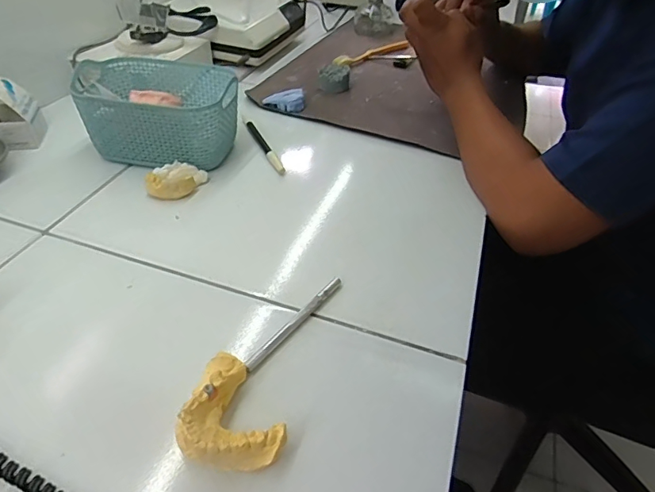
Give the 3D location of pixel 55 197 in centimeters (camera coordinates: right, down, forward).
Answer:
(-30.4, -5.4, 51.5)

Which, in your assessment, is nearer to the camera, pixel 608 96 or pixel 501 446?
pixel 608 96

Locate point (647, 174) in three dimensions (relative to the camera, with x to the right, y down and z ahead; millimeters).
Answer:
(463, -104, 667)

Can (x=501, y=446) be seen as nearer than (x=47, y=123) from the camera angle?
No

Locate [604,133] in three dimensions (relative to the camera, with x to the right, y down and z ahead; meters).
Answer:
(0.239, -0.097, 0.398)

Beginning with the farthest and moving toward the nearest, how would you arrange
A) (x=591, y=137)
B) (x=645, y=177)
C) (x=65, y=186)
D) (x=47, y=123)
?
(x=645, y=177), (x=47, y=123), (x=65, y=186), (x=591, y=137)

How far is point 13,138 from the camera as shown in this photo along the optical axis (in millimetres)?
529

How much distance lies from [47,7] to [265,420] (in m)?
0.704

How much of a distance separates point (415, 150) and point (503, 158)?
12.3cm

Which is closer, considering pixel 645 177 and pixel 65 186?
pixel 65 186

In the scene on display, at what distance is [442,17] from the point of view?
1.885 feet

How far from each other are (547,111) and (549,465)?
2.629 ft

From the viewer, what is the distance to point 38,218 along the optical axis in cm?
49.6

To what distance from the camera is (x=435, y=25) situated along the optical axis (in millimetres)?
577

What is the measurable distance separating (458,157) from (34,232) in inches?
18.29

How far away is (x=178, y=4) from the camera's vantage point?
2.638ft

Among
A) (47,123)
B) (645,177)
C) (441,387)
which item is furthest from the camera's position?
(645,177)

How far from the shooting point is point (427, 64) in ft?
2.034

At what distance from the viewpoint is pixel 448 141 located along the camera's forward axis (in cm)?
60.1

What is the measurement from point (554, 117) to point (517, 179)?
355 mm

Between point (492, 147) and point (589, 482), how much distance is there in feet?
3.001

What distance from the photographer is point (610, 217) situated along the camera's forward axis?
0.721m

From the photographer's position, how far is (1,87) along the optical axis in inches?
20.40
